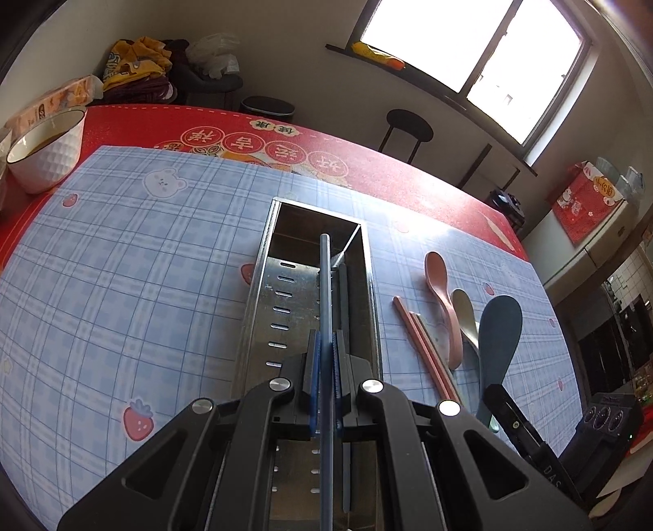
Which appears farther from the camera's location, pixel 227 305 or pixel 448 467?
pixel 227 305

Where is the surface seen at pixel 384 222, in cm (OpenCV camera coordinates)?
(8.4, -6.9, 34.1)

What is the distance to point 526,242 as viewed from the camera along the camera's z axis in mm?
1475

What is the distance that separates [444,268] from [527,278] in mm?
353

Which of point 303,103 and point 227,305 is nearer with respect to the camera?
point 227,305

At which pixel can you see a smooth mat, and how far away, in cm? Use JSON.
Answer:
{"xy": [123, 266], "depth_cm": 17.1}

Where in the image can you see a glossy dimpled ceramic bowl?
(49, 159)

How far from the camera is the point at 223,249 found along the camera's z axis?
222 mm

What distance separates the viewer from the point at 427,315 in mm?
261

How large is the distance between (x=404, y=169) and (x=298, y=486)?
563 millimetres

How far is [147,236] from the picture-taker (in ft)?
0.649

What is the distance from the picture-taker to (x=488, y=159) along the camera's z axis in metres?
1.189

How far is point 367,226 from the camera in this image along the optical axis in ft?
1.054

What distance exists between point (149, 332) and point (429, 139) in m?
1.287

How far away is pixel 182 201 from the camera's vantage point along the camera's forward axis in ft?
0.784

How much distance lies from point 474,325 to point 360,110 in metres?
1.128

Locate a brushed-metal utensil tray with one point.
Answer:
[261,302]

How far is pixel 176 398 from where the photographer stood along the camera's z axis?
135 millimetres

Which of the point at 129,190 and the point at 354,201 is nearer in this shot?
the point at 129,190

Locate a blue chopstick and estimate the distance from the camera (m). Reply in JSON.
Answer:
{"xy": [325, 286], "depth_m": 0.149}

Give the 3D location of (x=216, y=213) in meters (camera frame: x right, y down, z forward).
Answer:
(-0.115, -0.062, 0.246)
